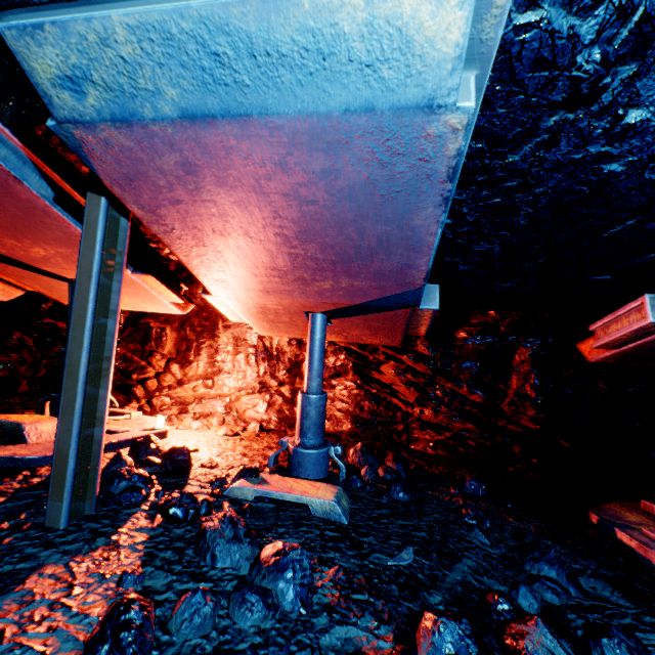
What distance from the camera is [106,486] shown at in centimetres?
209

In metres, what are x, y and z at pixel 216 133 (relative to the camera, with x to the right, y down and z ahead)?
(-0.44, -0.76, 1.29)

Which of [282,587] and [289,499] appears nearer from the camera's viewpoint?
[282,587]

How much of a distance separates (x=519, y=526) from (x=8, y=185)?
4.21 meters

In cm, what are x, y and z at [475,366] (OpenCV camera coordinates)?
(213, 57, 471)

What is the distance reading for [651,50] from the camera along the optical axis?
117 centimetres

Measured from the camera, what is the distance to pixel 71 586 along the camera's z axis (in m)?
1.32

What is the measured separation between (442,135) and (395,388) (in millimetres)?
4322

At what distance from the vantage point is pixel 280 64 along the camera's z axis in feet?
3.51

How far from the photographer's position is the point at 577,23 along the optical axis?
1.09 meters

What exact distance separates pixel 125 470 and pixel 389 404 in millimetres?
3674

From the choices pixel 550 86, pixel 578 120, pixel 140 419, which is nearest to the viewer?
pixel 550 86

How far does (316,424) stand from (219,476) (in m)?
0.86

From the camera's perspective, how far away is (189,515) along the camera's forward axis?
6.13 feet

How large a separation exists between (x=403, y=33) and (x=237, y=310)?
2.43m

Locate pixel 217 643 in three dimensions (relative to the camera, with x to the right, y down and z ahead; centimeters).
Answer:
(-39, 112, 116)

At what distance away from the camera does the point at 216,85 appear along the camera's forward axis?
1145mm

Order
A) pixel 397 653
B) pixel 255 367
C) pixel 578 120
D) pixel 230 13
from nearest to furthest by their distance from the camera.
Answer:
pixel 230 13 < pixel 397 653 < pixel 578 120 < pixel 255 367

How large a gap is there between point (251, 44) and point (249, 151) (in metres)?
0.36

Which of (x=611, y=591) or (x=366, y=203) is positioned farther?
(x=611, y=591)

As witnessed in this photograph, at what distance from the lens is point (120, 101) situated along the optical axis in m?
1.24

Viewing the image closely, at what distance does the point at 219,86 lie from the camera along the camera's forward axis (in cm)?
115

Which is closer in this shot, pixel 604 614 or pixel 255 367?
pixel 604 614
